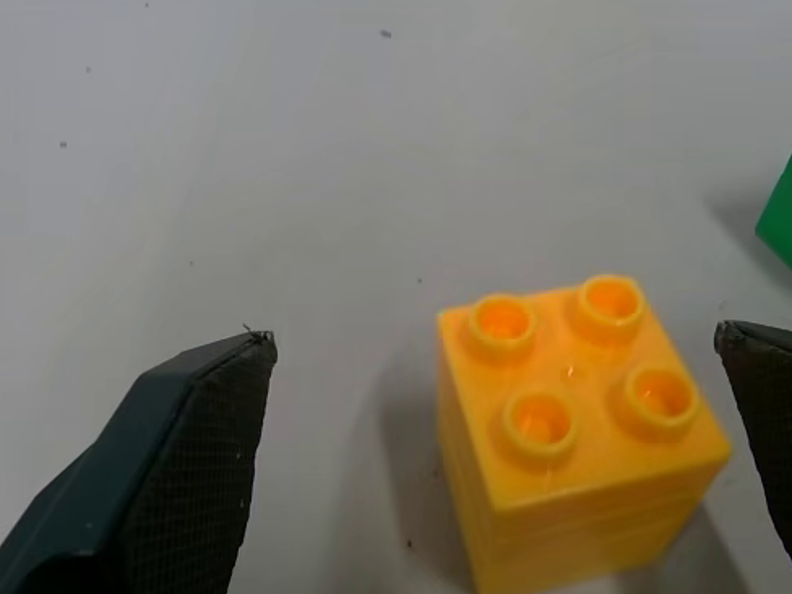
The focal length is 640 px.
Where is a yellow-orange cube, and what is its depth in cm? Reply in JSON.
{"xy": [581, 442], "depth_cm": 8.9}
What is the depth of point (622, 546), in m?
0.102
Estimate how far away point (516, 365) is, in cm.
9.7
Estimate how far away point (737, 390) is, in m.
0.095
